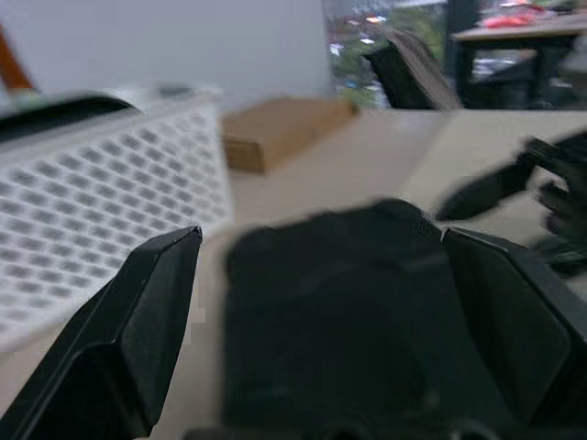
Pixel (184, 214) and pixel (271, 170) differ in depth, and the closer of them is pixel (184, 214).
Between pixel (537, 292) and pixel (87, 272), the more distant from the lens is pixel (87, 272).
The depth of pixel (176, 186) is 12 inches.
